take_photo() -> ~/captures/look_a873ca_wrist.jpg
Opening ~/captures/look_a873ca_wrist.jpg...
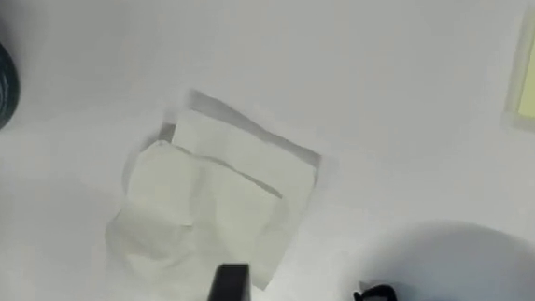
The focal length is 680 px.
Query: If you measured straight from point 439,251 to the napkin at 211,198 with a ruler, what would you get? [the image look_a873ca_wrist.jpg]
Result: Close to 19.1 centimetres.
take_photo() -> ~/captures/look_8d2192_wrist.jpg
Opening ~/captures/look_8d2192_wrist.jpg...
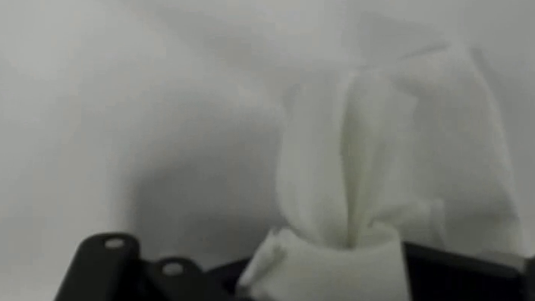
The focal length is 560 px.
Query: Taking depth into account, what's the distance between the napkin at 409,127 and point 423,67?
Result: I get 1.6 centimetres.
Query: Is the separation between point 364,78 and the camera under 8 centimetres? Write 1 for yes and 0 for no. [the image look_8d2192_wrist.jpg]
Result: 0
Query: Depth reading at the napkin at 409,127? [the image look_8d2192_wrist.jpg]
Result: About 15.2 centimetres.
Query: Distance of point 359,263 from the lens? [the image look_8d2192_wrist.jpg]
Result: 12.2 centimetres or so.
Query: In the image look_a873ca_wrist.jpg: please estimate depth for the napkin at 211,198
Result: About 57.1 centimetres.
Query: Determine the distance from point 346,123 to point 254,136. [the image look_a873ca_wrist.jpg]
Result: Roughly 7.5 centimetres.
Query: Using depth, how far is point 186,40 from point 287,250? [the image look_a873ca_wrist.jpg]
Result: The distance is about 18.8 centimetres.
